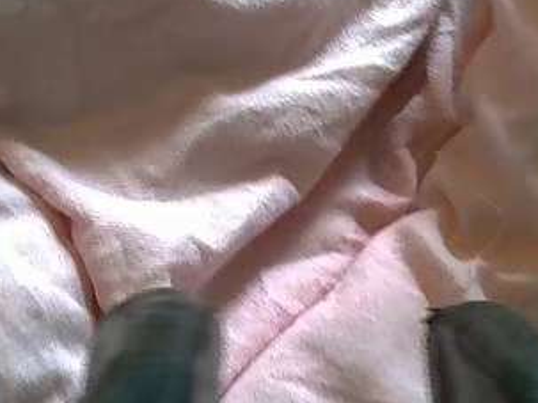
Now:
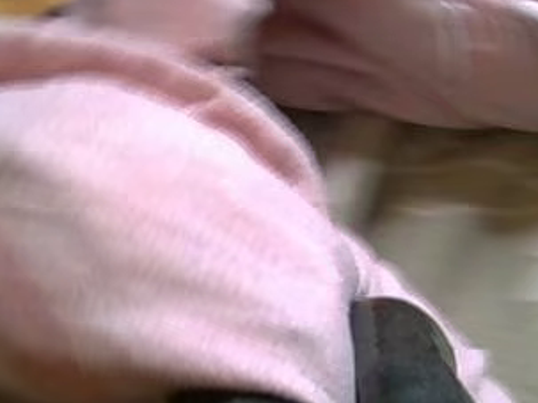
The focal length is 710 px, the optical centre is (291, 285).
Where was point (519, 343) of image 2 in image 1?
out of view
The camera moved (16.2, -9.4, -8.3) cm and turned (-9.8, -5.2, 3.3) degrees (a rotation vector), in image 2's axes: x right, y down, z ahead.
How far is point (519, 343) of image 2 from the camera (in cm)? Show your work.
Same point in image 1: out of view, so can't triangulate
Estimated depth: about 26.6 cm
